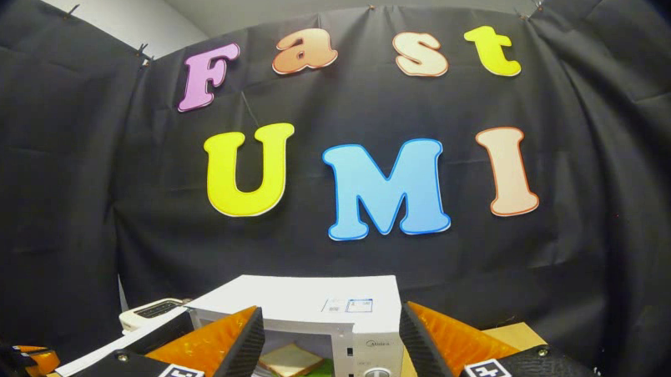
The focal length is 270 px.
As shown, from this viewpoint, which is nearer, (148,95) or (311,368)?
(311,368)

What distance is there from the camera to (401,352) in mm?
330

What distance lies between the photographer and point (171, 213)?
31.78 inches

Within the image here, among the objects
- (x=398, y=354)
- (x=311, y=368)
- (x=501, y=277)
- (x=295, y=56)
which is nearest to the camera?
(x=398, y=354)

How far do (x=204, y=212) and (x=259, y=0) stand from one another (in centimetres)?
212.2

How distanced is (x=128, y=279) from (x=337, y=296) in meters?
0.90

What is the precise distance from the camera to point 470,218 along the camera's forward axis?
2.256 feet

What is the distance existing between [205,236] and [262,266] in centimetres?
22.3

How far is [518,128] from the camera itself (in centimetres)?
70.4

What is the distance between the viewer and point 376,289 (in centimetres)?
54.9

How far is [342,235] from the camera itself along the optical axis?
0.73m

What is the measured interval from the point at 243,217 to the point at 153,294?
0.55 meters

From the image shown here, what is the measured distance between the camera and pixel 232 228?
0.77 metres

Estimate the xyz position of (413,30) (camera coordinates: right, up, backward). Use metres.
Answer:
(0.297, 0.676, -0.815)

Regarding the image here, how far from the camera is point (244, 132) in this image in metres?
0.82

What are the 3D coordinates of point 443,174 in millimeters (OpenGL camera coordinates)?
(308, 46, -720)

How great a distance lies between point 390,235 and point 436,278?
19.2 centimetres

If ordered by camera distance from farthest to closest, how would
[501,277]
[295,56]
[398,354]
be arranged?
1. [295,56]
2. [501,277]
3. [398,354]

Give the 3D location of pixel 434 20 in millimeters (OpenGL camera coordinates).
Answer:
(396, 759, -814)

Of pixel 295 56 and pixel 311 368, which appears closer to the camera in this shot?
pixel 311 368

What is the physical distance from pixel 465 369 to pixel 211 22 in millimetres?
2834

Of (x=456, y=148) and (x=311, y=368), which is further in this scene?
(x=456, y=148)

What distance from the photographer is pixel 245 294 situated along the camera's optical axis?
51.4 cm
